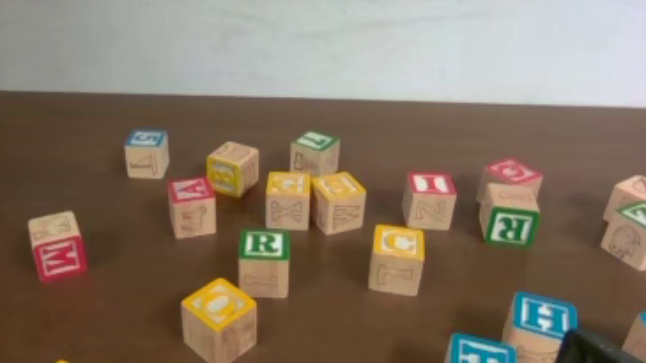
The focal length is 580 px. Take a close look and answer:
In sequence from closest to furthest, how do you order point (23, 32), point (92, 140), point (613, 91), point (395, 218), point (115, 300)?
point (115, 300) < point (395, 218) < point (92, 140) < point (23, 32) < point (613, 91)

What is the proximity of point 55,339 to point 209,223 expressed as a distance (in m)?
0.13

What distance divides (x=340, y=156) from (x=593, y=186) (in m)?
0.20

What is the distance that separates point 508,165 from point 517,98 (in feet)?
0.67

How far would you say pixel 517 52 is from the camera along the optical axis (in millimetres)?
608

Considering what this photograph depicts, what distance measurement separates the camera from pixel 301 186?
411mm

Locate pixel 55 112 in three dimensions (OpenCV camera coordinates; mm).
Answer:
(-279, -72, 565)

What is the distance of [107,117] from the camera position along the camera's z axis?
22.01 inches

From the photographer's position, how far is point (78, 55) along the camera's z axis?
0.59 m

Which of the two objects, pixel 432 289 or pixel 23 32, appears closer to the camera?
pixel 432 289

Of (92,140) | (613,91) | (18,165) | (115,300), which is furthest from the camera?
(613,91)

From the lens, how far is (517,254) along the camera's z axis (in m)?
0.41

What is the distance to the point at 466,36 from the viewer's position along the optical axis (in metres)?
0.60

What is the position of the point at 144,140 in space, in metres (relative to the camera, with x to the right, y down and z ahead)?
(-0.147, -0.034, 0.458)

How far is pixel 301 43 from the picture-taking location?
593 mm

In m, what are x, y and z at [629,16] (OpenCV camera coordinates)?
(0.289, -0.158, 0.596)

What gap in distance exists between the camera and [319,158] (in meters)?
0.46

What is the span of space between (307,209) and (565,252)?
0.580 ft

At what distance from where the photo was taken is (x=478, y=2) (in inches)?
22.85

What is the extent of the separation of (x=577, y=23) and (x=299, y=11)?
269 mm

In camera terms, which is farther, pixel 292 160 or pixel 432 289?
pixel 292 160

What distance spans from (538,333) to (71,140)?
0.42m

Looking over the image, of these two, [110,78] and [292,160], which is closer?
[292,160]
